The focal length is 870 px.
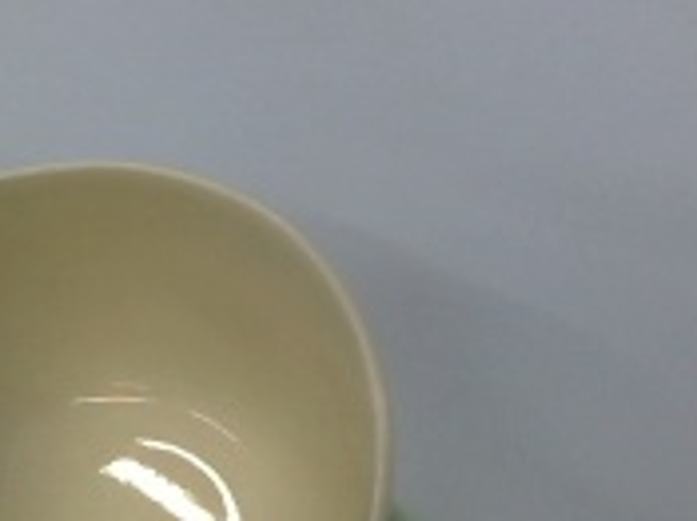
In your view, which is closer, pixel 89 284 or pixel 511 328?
pixel 89 284

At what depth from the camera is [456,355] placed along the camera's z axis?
0.206 m

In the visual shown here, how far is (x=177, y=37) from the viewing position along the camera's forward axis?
299 mm

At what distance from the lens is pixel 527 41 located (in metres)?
0.278

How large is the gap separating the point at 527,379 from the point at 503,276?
0.031 m

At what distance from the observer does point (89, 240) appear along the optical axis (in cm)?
17.0

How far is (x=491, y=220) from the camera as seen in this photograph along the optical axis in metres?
0.232

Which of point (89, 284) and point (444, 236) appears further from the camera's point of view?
point (444, 236)

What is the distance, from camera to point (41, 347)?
185 mm

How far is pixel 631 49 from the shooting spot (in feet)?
0.888

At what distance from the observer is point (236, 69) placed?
28.4cm

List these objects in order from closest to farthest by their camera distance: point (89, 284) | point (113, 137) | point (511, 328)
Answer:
point (89, 284) < point (511, 328) < point (113, 137)

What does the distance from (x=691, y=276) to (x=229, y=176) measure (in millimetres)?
127

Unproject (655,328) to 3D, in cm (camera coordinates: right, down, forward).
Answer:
(7.1, 1.6, 20.5)

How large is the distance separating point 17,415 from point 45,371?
1.4cm

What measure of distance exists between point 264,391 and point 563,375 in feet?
0.227

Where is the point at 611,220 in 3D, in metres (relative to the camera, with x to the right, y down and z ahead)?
(0.067, -0.010, 0.228)
